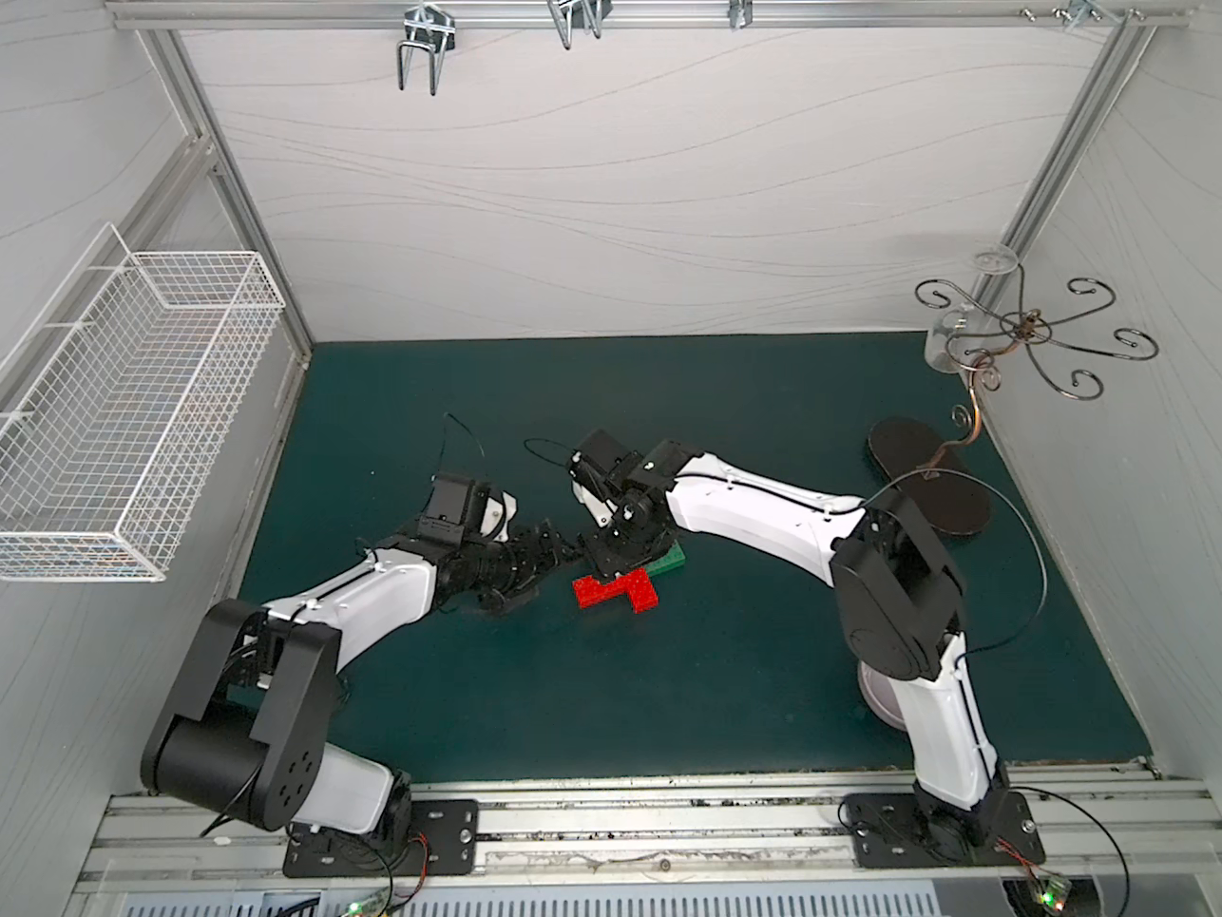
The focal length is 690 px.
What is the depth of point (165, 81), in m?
0.87
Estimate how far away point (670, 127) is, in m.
0.96
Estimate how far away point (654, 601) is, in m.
0.90
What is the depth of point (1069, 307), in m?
0.83
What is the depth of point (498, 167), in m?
1.00
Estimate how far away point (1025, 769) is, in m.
0.81
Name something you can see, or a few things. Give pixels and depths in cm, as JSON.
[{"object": "right controller board", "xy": [1065, 910], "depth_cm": 73.5}, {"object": "white wire basket", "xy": [95, 441], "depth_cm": 70.3}, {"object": "copper jewelry stand", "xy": [940, 479], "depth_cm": 104.0}]
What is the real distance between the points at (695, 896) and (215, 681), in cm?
55.1
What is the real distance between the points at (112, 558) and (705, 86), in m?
0.84
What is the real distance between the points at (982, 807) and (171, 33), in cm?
122.0
